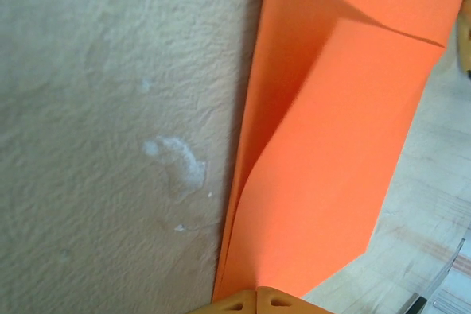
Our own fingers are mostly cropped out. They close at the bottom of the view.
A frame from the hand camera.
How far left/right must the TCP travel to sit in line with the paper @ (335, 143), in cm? 2.3 cm to the right
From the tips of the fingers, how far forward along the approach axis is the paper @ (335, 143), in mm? around 17 mm
